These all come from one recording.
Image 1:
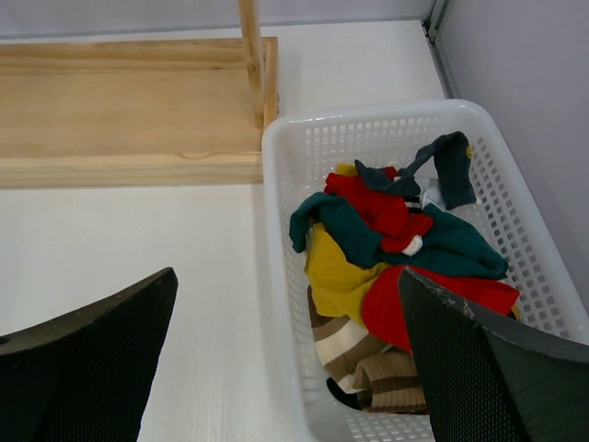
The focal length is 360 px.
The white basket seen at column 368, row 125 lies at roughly 16.8 inches from the camera.
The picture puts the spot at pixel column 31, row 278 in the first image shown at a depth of 17.4 inches.
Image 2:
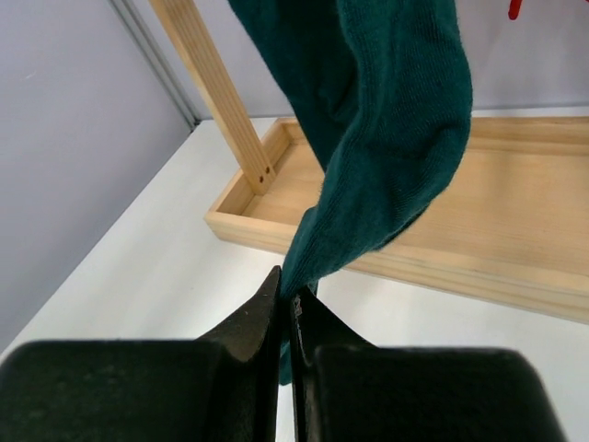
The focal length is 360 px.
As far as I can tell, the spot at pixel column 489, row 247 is 15.4 inches from the camera.
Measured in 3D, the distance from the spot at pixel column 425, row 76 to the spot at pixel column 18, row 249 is 28.6 inches.
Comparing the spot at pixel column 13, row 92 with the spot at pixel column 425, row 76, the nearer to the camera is the spot at pixel column 425, row 76.
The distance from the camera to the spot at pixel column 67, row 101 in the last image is 25.6 inches.
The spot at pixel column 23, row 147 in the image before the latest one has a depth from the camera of 20.7 inches.
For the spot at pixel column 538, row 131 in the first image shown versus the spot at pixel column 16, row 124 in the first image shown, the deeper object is the spot at pixel column 16, row 124 in the first image shown.
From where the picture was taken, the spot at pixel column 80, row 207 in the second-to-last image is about 19.1 inches away.
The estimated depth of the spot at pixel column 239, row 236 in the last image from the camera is 20.1 inches.
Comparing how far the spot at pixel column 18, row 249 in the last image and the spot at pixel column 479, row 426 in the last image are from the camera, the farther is the spot at pixel column 18, row 249 in the last image.
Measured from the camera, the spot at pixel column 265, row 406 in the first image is 14.8 inches away.
